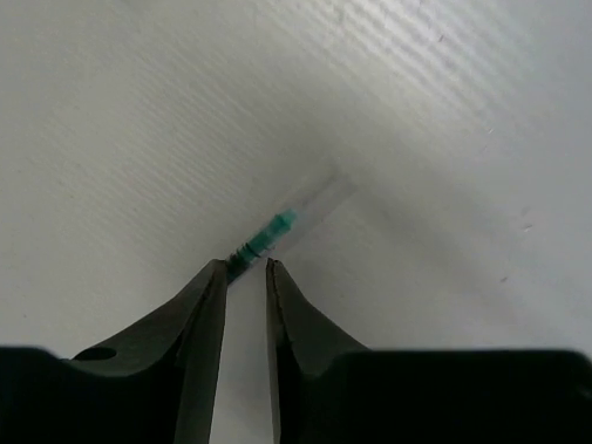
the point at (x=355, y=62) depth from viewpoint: 0.175 m
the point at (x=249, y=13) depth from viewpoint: 0.174 m
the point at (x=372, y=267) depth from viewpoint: 0.196 m
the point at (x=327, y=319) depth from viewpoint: 0.095 m
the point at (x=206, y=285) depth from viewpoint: 0.119 m
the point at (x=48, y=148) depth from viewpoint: 0.197 m
